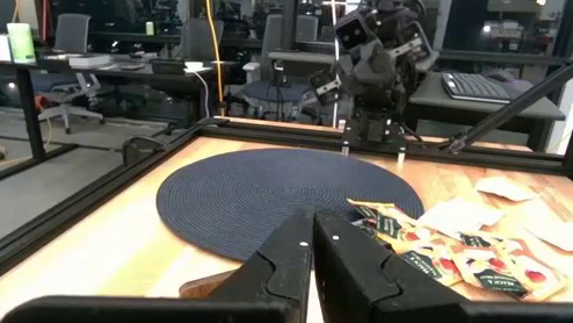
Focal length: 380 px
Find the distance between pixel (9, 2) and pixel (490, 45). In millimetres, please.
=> 4457 mm
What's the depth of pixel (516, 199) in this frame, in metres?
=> 0.572 m
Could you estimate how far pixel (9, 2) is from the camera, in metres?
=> 3.495 m
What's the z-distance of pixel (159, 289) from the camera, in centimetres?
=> 35.3 cm
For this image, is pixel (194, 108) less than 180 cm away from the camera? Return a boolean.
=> False
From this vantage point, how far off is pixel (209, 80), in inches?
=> 93.2 in
